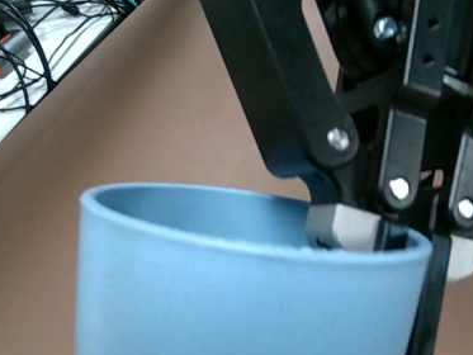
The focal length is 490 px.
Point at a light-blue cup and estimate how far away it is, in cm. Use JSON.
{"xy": [242, 349], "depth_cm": 8.5}
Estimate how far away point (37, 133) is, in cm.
65.1
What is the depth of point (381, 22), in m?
0.135
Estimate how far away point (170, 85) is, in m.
0.781
